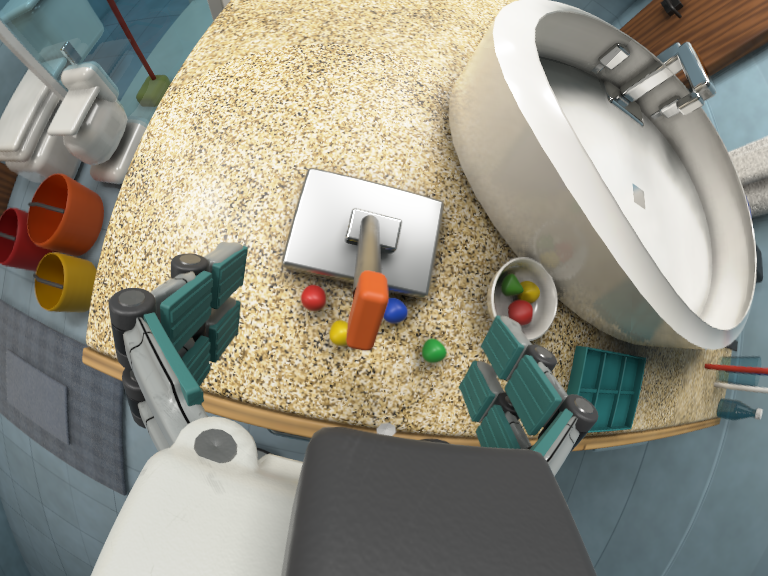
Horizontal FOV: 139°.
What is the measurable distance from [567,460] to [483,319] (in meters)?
1.284

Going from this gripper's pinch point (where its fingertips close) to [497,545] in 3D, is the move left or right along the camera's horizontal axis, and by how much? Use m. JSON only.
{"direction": "right", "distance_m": 0.020}

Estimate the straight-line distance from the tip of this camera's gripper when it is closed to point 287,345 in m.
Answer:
0.164

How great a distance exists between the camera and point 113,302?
6.4cm

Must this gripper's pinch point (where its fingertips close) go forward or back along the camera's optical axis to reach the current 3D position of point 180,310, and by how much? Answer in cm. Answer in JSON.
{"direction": "back", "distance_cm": 6.8}

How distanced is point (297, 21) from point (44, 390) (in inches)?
72.12

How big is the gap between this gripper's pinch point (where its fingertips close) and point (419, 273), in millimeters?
153

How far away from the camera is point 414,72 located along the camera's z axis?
0.335 metres

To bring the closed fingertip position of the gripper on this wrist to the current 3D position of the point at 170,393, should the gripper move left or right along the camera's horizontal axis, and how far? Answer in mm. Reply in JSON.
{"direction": "left", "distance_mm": 35}

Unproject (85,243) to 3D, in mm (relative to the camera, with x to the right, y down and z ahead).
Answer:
(-1312, -196, 936)

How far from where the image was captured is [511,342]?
0.128m

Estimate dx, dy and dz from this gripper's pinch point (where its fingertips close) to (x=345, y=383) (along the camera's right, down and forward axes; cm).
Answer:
(-2.7, 7.4, 14.5)

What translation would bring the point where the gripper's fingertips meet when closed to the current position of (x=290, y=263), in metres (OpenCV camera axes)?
(-0.074, -0.040, 0.123)

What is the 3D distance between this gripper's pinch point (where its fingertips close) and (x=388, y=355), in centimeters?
16.2

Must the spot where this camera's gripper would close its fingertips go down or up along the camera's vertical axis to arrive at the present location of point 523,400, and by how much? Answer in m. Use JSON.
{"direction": "down", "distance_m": 0.026}

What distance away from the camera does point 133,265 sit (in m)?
0.261

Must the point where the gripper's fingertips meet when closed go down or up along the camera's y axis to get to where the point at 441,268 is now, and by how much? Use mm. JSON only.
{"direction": "up", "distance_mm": 38}

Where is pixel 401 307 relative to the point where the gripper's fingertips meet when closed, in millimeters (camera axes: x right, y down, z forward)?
(25, 0, 138)

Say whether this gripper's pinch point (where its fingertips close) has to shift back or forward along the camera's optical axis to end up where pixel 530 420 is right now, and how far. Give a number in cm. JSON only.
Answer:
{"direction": "back", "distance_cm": 4.8}

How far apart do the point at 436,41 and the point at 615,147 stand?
0.327 metres
